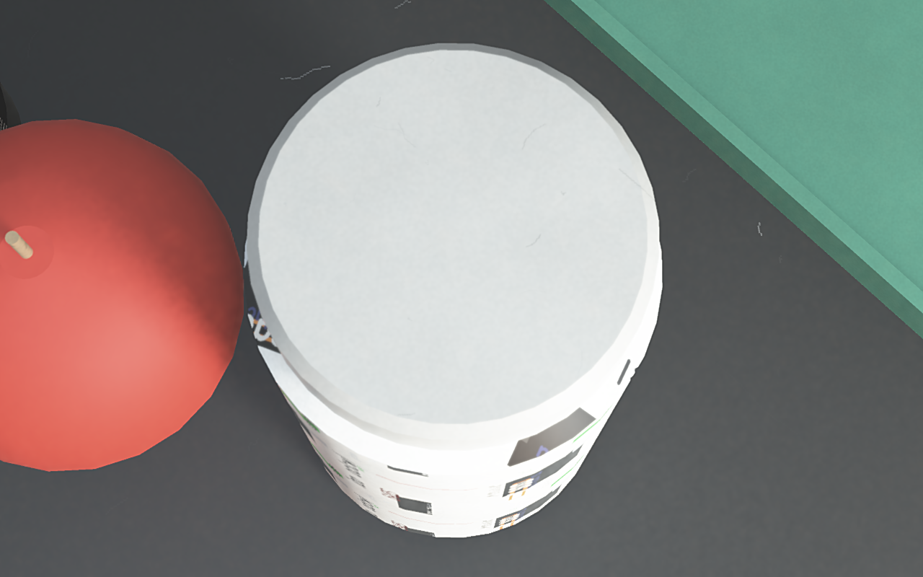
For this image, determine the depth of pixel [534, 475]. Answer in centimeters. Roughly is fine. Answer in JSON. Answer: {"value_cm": 27}
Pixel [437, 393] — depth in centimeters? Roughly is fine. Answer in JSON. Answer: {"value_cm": 23}
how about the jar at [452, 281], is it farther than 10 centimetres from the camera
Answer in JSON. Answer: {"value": true}
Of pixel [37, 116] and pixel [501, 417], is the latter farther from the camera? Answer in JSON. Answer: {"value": false}
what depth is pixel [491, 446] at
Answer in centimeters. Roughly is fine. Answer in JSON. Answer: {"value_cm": 24}
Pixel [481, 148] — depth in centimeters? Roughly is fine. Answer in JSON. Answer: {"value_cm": 24}
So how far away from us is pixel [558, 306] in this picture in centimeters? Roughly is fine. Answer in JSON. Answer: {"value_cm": 24}
